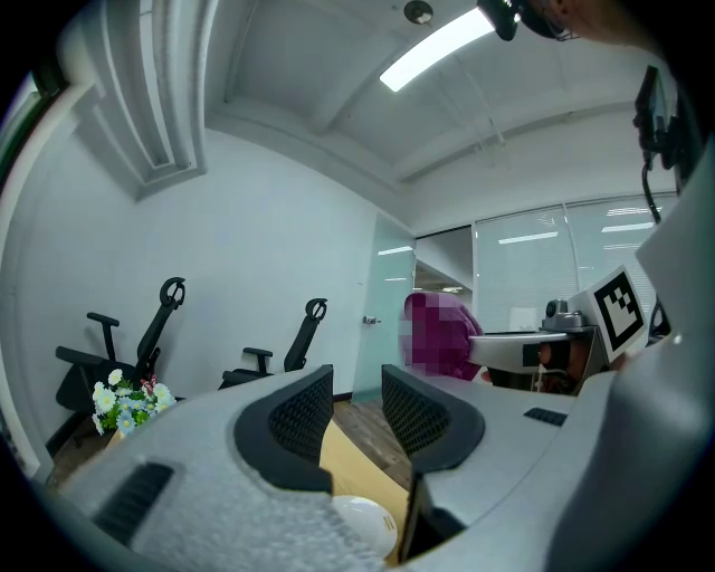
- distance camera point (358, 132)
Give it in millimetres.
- Approx. 1936 millimetres
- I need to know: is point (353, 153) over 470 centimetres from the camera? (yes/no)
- No
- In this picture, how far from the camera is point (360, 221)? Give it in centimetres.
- Approx. 197.2 centimetres
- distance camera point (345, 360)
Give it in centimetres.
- Approx. 174.9 centimetres
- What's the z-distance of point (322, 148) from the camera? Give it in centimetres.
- Approx. 178.4 centimetres
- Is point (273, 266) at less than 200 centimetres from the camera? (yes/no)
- Yes
